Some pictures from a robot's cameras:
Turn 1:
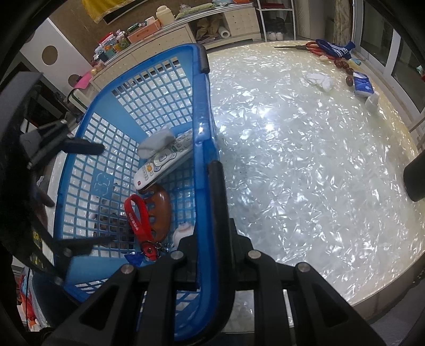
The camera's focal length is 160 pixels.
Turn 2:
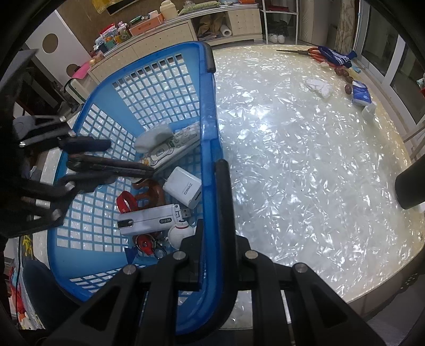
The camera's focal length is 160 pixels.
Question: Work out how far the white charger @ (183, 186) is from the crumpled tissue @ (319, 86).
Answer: 32.0 centimetres

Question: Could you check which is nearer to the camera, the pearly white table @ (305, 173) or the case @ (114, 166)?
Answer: the case

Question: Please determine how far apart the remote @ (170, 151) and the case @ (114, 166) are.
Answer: 9.8 centimetres

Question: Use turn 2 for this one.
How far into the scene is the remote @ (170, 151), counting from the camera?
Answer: 21.7 centimetres

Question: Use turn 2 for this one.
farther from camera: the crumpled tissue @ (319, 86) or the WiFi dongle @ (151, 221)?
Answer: the crumpled tissue

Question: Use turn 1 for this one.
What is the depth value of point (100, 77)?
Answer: 112.7 centimetres

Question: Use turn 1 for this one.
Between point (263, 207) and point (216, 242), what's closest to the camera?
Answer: point (216, 242)

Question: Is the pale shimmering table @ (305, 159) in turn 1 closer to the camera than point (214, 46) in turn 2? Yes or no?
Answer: yes

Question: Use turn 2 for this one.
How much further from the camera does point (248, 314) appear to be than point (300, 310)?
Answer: 11.2 centimetres

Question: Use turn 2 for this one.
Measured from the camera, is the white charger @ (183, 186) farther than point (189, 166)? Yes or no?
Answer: no

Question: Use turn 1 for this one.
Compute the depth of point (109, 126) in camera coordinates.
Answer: 19.8 centimetres

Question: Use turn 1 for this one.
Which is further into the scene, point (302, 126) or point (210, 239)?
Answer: point (302, 126)

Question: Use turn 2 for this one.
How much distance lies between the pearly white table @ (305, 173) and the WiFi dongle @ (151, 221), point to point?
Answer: 21.1 centimetres

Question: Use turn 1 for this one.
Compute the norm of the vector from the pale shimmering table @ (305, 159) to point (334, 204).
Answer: 7.4 centimetres

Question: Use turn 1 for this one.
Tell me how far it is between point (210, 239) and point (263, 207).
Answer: 14.3 centimetres

